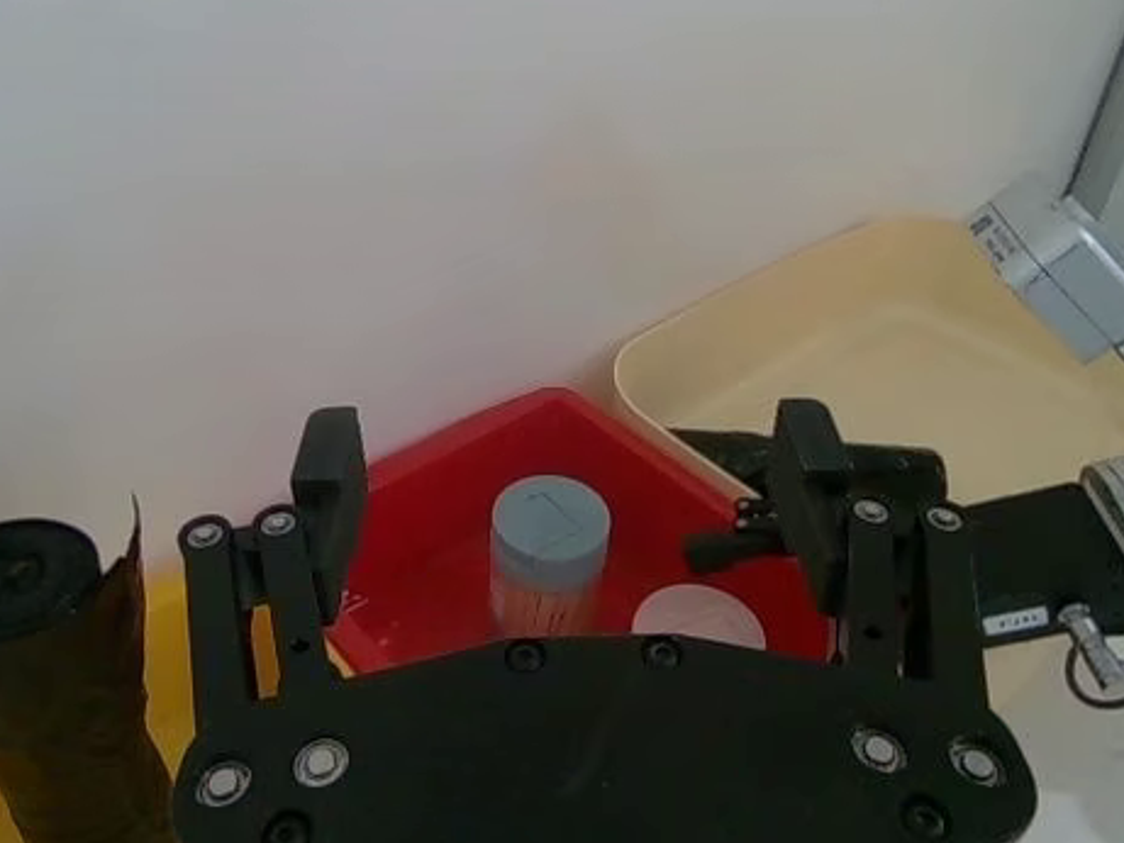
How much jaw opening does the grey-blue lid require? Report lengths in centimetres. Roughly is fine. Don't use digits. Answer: five centimetres
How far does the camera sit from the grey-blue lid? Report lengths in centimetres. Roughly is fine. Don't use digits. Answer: forty-one centimetres
